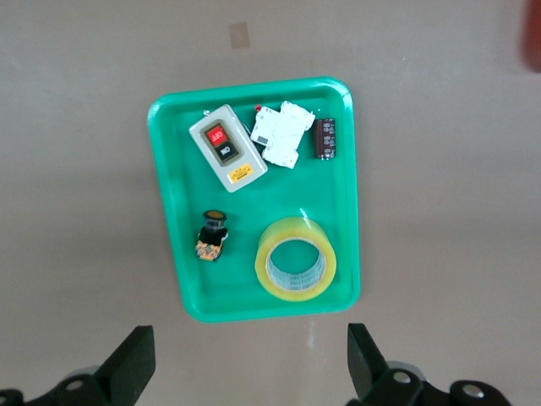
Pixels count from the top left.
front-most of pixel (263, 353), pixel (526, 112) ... pixel (526, 112)
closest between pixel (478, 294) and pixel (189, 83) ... pixel (189, 83)
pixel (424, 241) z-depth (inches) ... 19
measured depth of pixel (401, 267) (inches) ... 20
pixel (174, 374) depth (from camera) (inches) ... 22
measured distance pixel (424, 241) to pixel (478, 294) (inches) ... 5
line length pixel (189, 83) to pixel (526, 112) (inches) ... 18
